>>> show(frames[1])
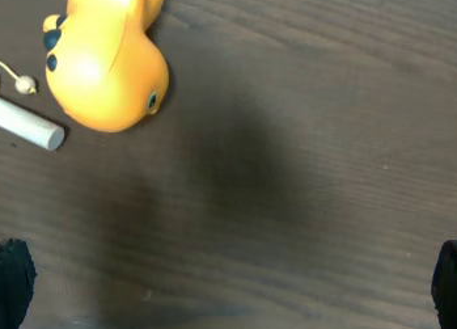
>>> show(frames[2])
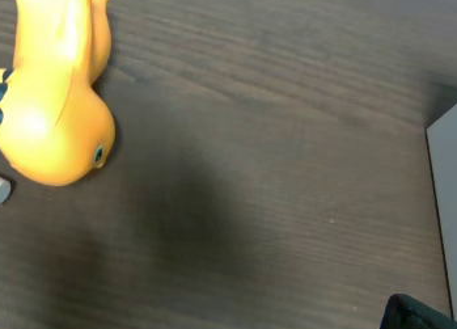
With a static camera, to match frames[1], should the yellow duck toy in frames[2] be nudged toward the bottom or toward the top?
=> toward the top
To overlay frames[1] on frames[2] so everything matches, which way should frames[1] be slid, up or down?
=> down
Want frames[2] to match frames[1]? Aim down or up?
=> down
